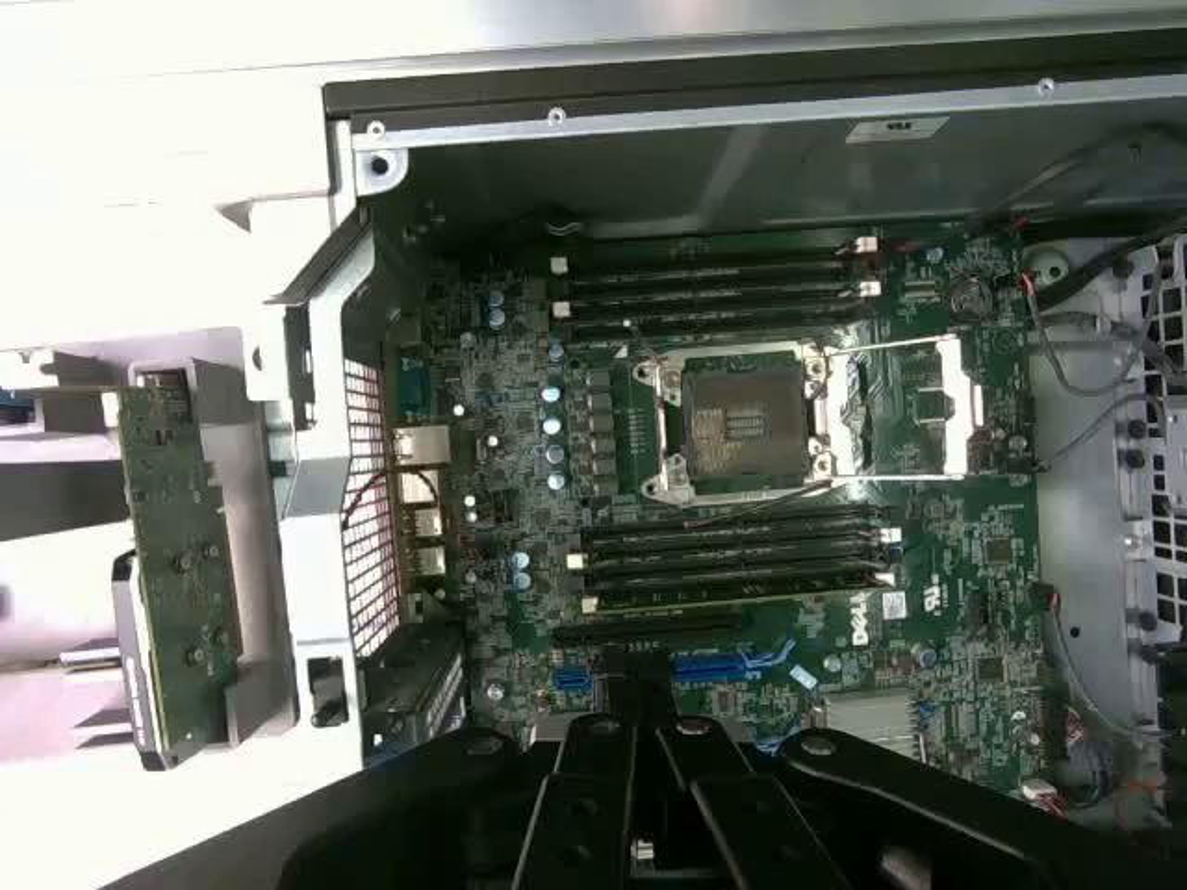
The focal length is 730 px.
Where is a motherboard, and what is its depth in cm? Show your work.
Location: (744, 455)
Opposite edges: (706, 237), (725, 717)
Apparent size = sqrt((725 - 706)^2 + (717 - 237)^2) = 480 px
Physical size ≈ 23.3 cm
Depth = focal length * physical size / apparent size = 730 * 23.3 / 480 = 35.4 cm
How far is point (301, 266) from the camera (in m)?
0.203
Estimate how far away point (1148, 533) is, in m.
0.359
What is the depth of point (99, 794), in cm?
37.3
